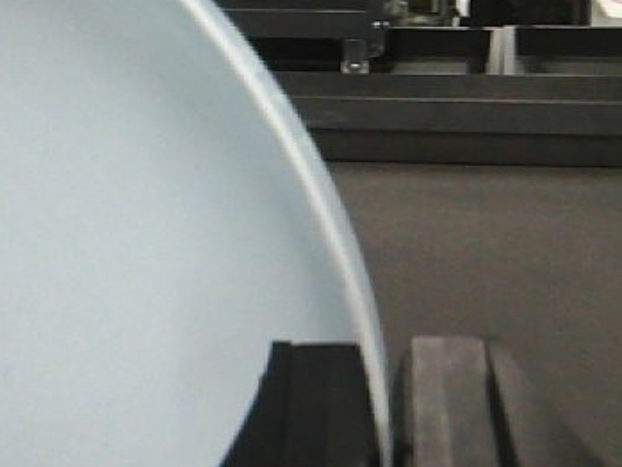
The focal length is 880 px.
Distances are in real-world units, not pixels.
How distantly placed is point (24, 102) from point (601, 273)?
0.711 metres

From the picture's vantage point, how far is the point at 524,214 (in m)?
0.908

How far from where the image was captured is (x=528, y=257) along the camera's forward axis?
818 mm

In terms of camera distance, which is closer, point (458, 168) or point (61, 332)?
point (61, 332)

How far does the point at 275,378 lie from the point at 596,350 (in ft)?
2.017

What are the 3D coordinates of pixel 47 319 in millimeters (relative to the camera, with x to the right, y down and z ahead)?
(-43, 14, 151)

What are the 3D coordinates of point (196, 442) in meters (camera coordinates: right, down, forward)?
(-0.018, 0.033, 0.146)

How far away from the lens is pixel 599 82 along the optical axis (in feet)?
3.969

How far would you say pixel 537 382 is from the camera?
636mm

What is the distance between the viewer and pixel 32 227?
0.485ft

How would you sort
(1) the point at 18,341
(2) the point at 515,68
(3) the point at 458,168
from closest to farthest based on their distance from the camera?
(1) the point at 18,341 < (3) the point at 458,168 < (2) the point at 515,68

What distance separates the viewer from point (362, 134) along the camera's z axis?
106.7cm

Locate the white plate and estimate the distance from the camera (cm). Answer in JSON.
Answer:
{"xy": [43, 225], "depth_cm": 14.7}

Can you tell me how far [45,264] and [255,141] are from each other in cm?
4.7

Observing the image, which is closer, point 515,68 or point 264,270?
point 264,270

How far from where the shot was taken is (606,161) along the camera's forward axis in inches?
40.08

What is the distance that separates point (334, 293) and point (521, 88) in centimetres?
114.0

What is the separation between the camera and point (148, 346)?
0.479 ft
